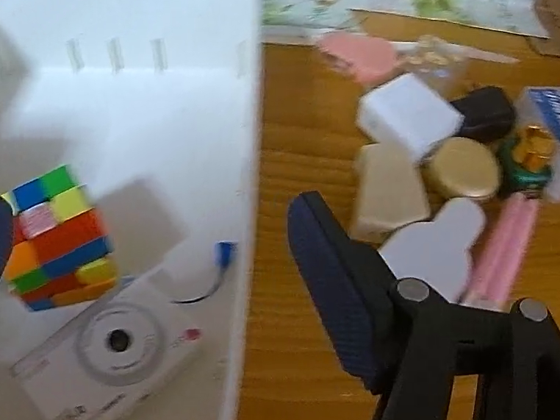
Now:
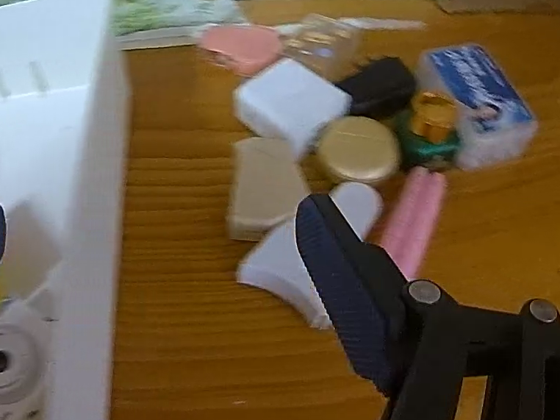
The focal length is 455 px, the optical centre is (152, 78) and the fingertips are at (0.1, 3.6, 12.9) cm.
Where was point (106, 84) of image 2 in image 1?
[252, 72]
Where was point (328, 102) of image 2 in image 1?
[445, 120]
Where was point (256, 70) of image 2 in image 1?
[381, 80]
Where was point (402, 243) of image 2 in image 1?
[501, 259]
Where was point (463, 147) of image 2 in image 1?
[552, 180]
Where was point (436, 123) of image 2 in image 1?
[537, 154]
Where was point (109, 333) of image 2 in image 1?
[241, 320]
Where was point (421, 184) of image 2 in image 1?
[519, 208]
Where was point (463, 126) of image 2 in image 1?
[556, 161]
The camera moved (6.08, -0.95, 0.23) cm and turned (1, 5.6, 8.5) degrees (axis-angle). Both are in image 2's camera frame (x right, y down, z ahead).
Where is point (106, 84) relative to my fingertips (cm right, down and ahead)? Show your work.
Same point in image 1: (252, 72)
Lens distortion: small
Without the rotation = (252, 72) rotated by (-1, -5.6, -8.5) degrees = (205, 69)
Shift in x = 205 − 106 = 99 px
Pixels from centre = 205 − 152 = 53 px
Depth = (focal length × move right − pixels from centre × move ahead) ÷ shift = (455 × 6.08 − 53 × 0.23) ÷ 99 = (2766.4 − 12.19) ÷ 99 = 2754.21 ÷ 99 = 27.8 cm
Right of the camera = (x − centre x) × depth ÷ focal length = (106 − 152) × 27.8 ÷ 455 = -2.8 cm
Down from the camera = (y − centre y) × depth ÷ focal length = (84 − 78) × 27.8 ÷ 455 = 0.4 cm
From the fingertips = (right, down, depth) − fingertips = (-2.8, 0.4, 27.8) − (0.1, 3.6, 12.9) = (-2.9, -3.2, 14.9) cm
If I closed now, would that point be between the fingertips? no
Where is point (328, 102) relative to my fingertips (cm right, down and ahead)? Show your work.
Same point in image 1: (445, 120)
Lens distortion: too large to triangulate
Depth ≈ 27.4 cm
Right of the camera ≈ 11.2 cm
Down from the camera ≈ 1.5 cm
From the fingertips = (right, down, depth) − fingertips = (11.2, 1.5, 27.4) − (0.1, 3.6, 12.9) = (11.1, -2.1, 14.5) cm
If I closed now, would that point be between the fingertips? no
